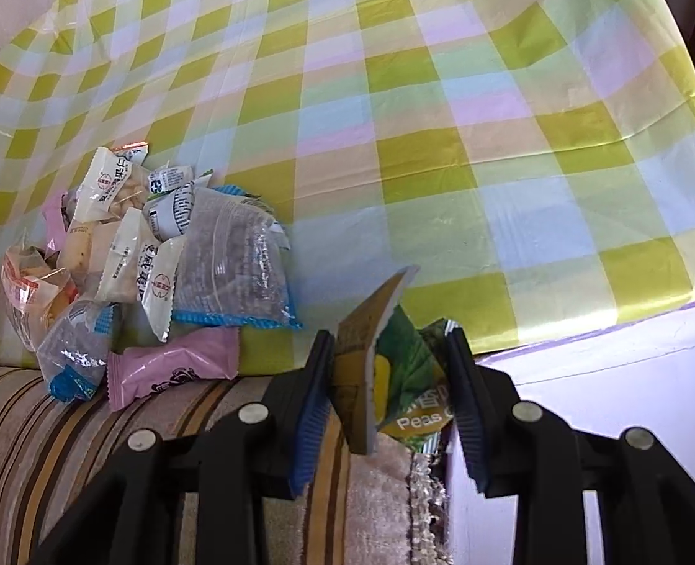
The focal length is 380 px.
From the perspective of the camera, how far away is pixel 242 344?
0.206 meters

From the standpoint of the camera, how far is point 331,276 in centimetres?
21.0

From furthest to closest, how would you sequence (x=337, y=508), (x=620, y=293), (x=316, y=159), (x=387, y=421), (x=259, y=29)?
1. (x=259, y=29)
2. (x=316, y=159)
3. (x=620, y=293)
4. (x=337, y=508)
5. (x=387, y=421)

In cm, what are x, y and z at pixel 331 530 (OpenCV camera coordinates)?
(-0.9, 9.6, 12.6)

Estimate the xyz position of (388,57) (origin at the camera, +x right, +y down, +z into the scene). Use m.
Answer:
(0.031, -0.193, 0.287)

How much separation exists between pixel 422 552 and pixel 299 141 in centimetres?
26.3

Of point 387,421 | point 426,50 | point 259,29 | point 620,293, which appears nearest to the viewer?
point 387,421

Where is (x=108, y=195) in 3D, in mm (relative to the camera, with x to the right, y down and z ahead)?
(-190, -62, 253)

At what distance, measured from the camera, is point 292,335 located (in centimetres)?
20.0

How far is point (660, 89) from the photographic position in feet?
0.528

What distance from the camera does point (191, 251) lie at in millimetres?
194

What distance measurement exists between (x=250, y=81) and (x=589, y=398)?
41.7 cm

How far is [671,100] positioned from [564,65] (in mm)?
91

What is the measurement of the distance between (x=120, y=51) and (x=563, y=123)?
2.030ft

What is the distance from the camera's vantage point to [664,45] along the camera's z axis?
0.477 ft

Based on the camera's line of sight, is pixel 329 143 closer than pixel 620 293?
No

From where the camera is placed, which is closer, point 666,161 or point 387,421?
point 387,421

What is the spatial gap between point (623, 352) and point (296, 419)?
0.282 meters

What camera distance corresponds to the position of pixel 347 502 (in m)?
0.136

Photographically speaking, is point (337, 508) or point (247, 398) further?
point (247, 398)

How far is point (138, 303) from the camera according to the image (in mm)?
236

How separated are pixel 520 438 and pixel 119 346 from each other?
248mm

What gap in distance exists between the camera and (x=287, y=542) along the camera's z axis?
118mm
